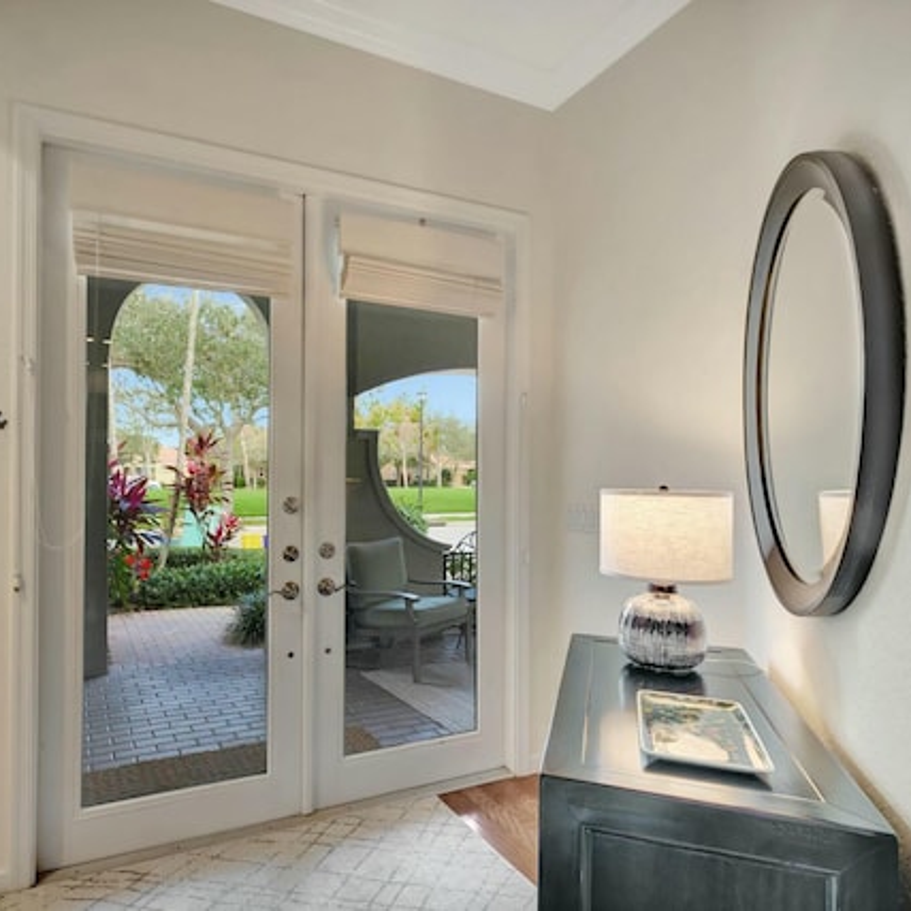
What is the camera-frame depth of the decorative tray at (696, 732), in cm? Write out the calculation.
Edges: (638, 733), (768, 753)
Physical size across the view ≈ 26.1 cm
Size in the image = sqrt((768 - 638)^2 + (753 - 733)^2) = 132 px
Focal length ≈ 650 px
Distance = focal length * physical size / size in the image = 650 * 26.1 / 132 = 128.5 cm
